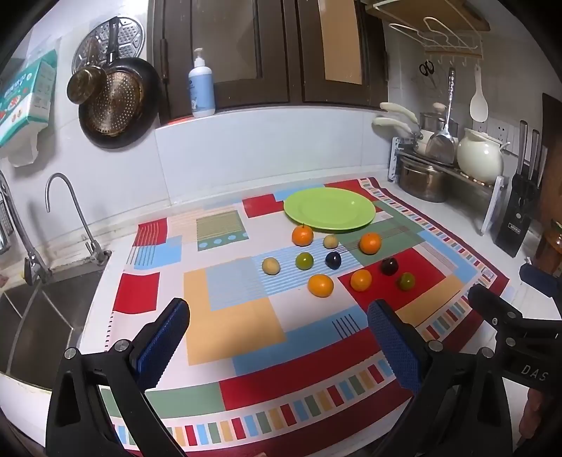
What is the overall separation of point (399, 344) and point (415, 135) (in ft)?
2.347

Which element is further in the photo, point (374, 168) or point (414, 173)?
point (374, 168)

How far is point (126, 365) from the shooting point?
5.2 centimetres

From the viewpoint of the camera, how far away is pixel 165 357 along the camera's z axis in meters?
0.074

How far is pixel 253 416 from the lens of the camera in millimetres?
163

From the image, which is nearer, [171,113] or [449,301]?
[449,301]

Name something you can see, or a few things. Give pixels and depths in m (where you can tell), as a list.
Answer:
- sink (32, 316)
- colourful patchwork mat (232, 316): 0.277 m
- empty green plate (329, 208): 0.513 m
- tap (79, 212)

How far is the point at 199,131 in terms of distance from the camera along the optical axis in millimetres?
444

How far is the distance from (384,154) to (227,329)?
717 mm

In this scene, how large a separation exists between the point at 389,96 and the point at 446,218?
48.7 centimetres

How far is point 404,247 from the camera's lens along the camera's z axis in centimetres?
37.8

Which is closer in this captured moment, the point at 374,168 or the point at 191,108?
the point at 191,108

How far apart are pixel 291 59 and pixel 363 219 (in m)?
0.489

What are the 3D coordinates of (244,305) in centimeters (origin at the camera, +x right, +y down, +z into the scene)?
(-4.7, 9.5, 29.2)

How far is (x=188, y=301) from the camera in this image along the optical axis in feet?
0.987

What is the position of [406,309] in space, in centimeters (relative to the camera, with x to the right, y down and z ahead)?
(18.4, 10.2, 25.9)

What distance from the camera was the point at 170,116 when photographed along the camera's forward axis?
0.448 metres

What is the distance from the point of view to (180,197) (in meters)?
0.512
